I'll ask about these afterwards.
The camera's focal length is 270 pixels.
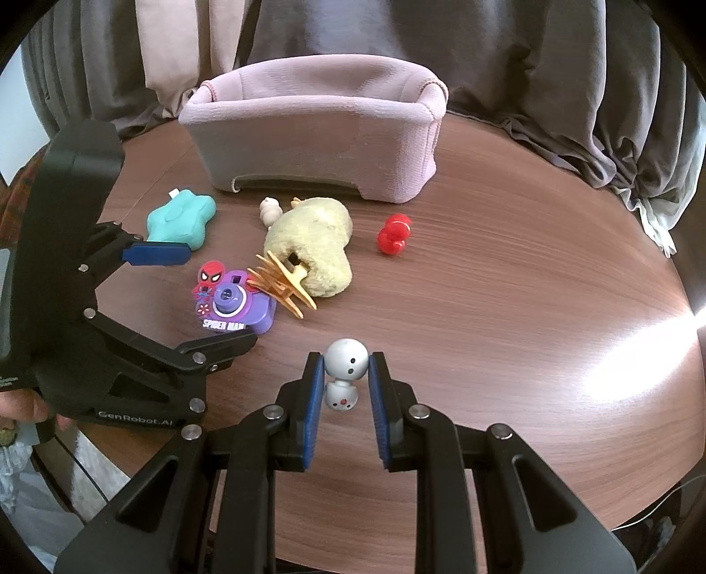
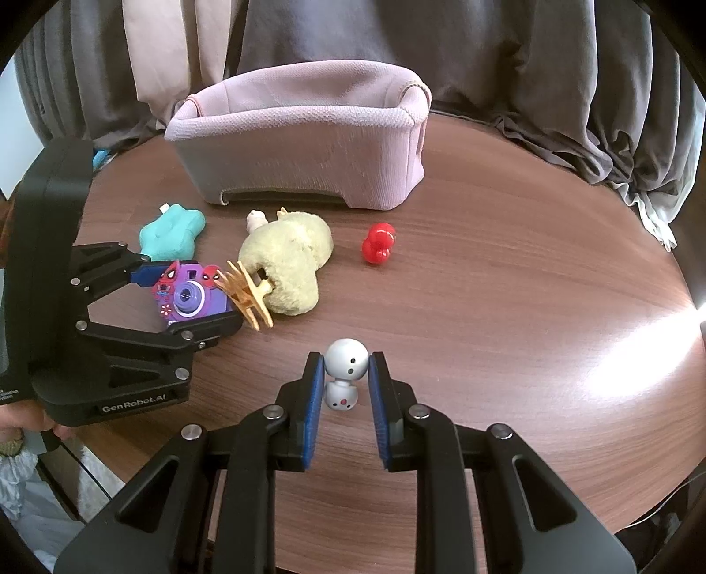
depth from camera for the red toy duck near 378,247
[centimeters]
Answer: 18.8 cm
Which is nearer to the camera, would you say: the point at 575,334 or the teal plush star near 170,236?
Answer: the point at 575,334
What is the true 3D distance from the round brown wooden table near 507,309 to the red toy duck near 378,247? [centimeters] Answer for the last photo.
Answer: 11.1 cm
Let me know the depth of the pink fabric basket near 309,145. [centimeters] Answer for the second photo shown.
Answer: 17.8 cm
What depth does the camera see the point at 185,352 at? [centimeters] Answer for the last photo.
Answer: 12.3 cm
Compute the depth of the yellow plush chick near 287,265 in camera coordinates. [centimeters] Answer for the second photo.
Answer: 15.5 cm
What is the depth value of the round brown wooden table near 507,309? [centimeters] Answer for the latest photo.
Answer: 18.2 cm
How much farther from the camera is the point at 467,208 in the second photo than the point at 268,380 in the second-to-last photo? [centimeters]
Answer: 8.8 cm
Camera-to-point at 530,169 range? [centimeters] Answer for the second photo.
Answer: 30.1 cm
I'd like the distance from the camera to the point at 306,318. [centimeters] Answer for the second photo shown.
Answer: 18.4 cm
